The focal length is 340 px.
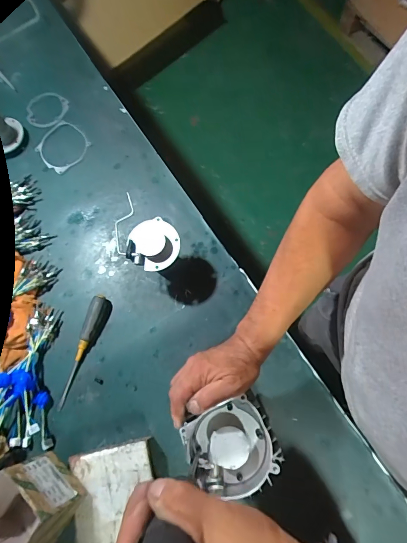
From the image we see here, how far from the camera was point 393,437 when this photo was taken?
0.301 m

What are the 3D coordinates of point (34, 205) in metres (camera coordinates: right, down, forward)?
(-0.387, -0.151, 0.785)

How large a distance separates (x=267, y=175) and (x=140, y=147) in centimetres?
83.7

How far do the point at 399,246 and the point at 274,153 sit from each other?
1.353m

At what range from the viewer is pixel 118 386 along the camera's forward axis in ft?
2.199

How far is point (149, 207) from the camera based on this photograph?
2.534 ft

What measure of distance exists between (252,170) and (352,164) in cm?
128.6

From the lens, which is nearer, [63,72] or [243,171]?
[63,72]

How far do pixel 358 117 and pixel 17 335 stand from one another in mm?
686

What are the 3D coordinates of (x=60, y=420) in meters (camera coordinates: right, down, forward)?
(-0.275, 0.287, 0.660)

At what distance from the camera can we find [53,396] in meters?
0.670

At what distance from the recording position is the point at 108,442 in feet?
2.136

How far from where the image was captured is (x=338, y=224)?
0.369m

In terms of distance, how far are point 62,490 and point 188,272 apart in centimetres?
43.0

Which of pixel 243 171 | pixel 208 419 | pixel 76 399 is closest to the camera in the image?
pixel 208 419

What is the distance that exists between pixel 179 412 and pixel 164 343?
0.248 meters

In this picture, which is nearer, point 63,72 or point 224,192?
point 63,72

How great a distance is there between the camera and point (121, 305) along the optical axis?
0.717 metres

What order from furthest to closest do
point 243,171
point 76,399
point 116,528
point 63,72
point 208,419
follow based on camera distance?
point 243,171, point 63,72, point 76,399, point 116,528, point 208,419

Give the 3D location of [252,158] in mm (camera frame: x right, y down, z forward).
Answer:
(230, -529, 1610)

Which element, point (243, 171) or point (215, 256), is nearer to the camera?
point (215, 256)

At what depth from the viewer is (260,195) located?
1513 mm

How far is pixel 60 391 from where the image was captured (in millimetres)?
667
